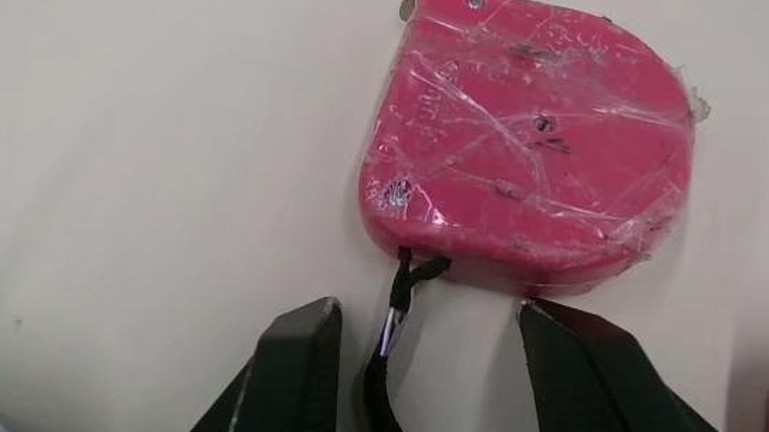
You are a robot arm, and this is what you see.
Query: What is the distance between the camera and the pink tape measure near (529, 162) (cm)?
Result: In camera coordinates, the pink tape measure near (529, 162) has a depth of 10.1 centimetres.
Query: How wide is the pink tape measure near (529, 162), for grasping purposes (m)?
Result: The estimated width of the pink tape measure near (529, 162) is 0.059 metres.
